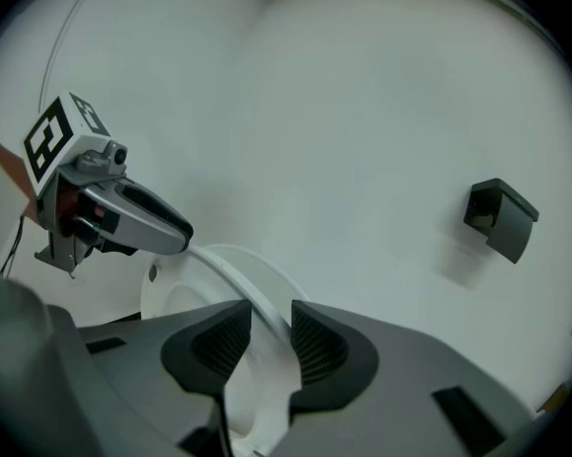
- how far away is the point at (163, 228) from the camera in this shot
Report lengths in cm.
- It's about 10.7 centimetres away.
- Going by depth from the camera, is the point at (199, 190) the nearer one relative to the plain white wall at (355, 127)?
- Nope
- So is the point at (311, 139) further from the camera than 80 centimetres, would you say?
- Nope
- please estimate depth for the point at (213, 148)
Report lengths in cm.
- The camera is 56.9 centimetres from the point at (213, 148).
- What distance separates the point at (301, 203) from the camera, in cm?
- The camera is 43.0 centimetres from the point at (301, 203).
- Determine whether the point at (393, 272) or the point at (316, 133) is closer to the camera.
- That would be the point at (393, 272).
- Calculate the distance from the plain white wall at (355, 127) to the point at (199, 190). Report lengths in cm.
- It comes to 65.9 centimetres.
